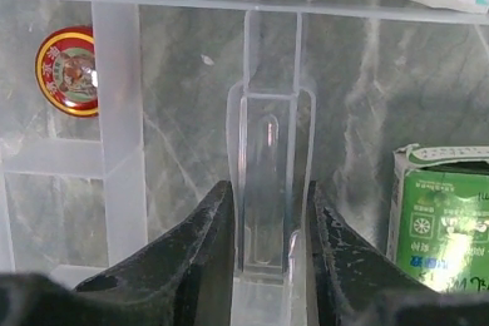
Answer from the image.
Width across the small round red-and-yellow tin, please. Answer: 1.8 cm
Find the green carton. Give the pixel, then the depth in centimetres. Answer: (462, 213), 12.9 cm
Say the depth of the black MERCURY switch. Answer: can't see any black MERCURY switch
